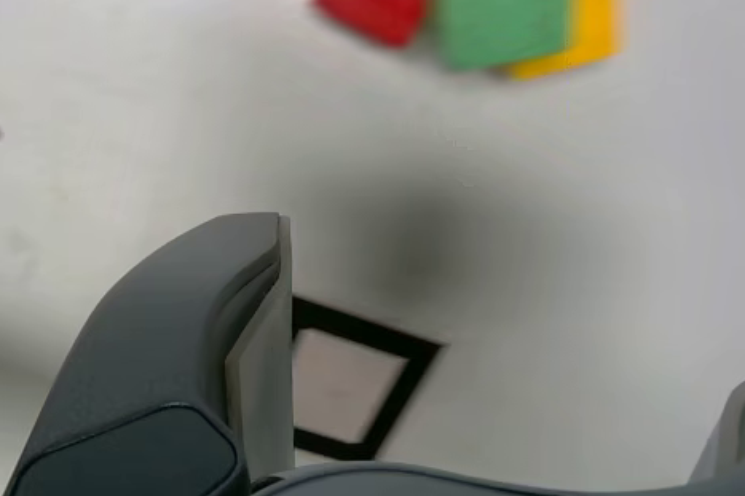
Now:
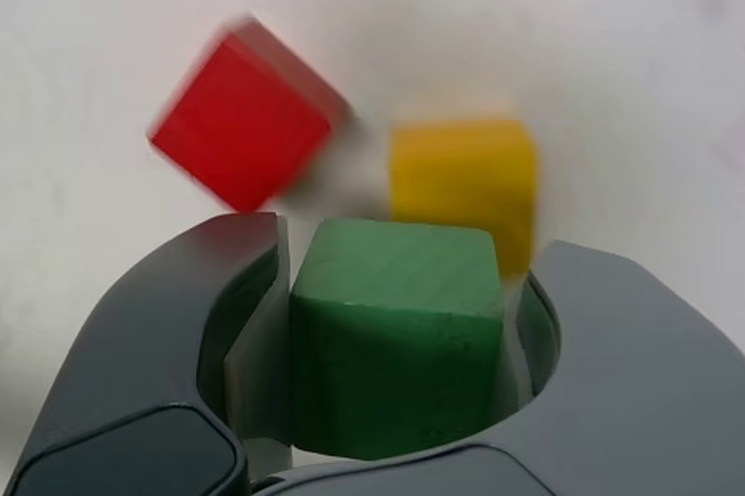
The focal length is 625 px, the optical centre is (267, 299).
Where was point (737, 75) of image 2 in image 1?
out of view
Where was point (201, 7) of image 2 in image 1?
out of view
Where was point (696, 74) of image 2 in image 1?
out of view
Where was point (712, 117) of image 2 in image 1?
out of view
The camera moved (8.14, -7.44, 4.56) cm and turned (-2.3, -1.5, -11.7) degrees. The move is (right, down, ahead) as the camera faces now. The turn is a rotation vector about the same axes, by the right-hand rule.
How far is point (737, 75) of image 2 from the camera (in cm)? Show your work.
Match in image 1: out of view, so can't triangulate
Depth by eye: about 17.0 cm
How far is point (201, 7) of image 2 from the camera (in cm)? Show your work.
Match in image 1: out of view, so can't triangulate
Depth by eye: about 19.1 cm
